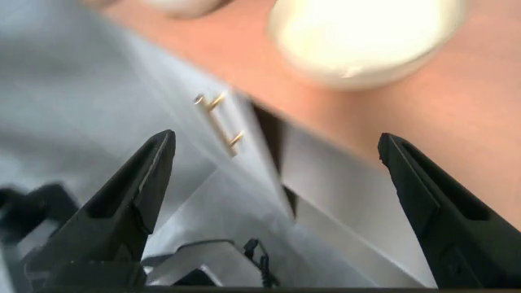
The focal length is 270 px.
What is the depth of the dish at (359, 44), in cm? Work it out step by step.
Real size ≈ 12.8 cm
Edges: (276, 44), (442, 44)
Size in pixels = 442 - 276 = 166 px
Distance from the camera = focal length · real size / size in pixels = 270 · 12.8 / 166 = 20.8 cm
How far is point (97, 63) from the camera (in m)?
0.62
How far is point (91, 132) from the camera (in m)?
0.69
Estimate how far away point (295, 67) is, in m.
0.23
